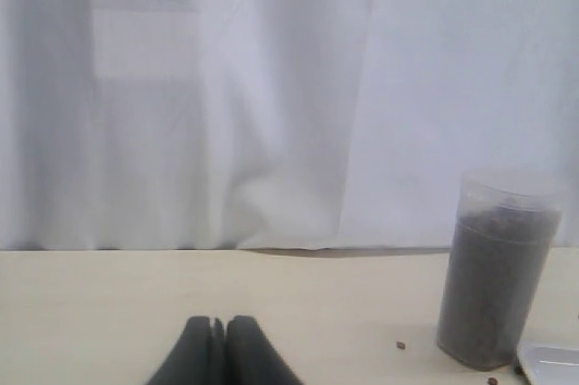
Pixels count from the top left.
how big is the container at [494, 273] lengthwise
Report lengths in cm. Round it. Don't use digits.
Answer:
Nineteen centimetres.
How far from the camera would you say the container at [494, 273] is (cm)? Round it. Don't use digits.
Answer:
Forty-seven centimetres.
